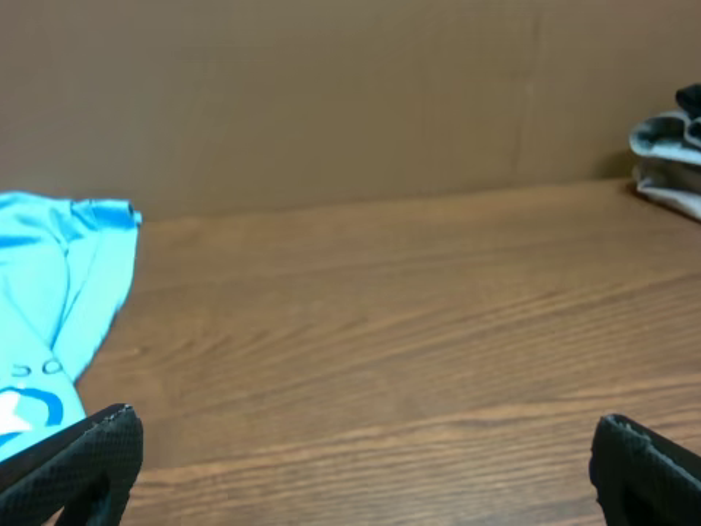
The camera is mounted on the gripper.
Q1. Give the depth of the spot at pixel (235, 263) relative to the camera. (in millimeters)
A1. That's 498 millimeters.

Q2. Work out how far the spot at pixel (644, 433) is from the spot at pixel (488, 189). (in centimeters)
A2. About 62.3 centimeters apart.

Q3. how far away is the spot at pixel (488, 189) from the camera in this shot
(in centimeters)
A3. Looks like 66.9 centimeters.

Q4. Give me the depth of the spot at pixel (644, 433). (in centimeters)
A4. The camera is 7.9 centimeters from the spot at pixel (644, 433).

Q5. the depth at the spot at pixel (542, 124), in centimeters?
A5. Its depth is about 63.9 centimeters.

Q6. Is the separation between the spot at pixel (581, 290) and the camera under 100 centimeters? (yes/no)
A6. yes

